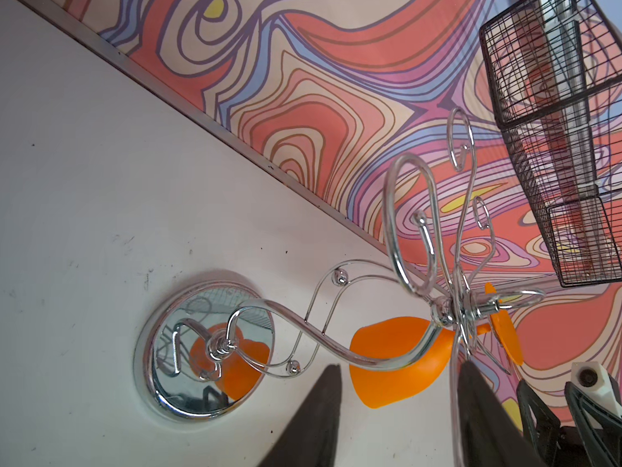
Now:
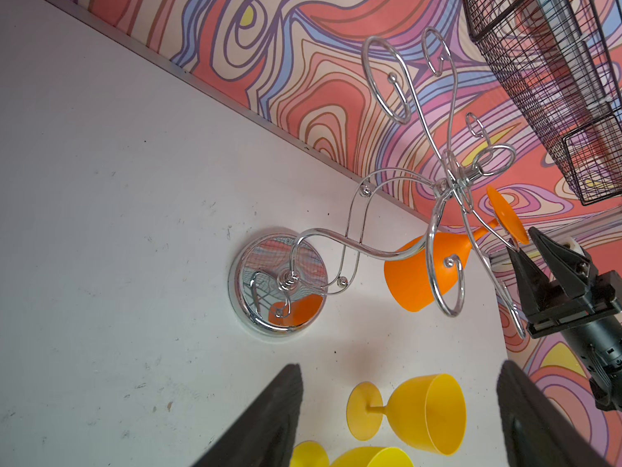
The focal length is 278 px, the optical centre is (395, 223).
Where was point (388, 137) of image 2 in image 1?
[368, 171]
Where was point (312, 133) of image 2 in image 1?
[280, 152]
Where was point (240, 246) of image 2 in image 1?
[162, 297]
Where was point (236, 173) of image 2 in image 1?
[172, 197]
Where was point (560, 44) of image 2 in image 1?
[565, 122]
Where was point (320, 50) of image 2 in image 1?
[303, 67]
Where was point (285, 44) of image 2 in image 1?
[260, 50]
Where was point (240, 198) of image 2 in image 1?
[173, 231]
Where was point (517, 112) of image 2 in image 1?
[508, 173]
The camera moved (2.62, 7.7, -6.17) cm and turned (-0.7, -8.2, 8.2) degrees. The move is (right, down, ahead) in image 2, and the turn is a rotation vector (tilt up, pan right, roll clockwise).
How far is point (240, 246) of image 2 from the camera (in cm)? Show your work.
In image 1: (162, 297)
Lens distortion: small
With the camera's turn undone = (162, 297) rotated by (0.7, 8.2, -8.2) degrees = (234, 313)
Disparity in y = 313 - 246 = 67 px
Pixels from centre = 313 - 223 = 90 px
Depth = (focal length × move down - pixels from centre × move ahead) / disparity = (278 × 7.7 - 90 × (-6.17)) / 67 = (2140.6 - (-555.3)) / 67 = 2695.9 / 67 = 40.2 cm
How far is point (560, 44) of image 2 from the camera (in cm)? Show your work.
In image 1: (565, 122)
Lens distortion: small, but non-square pixels can throw off triangulation
Depth ≈ 41.9 cm
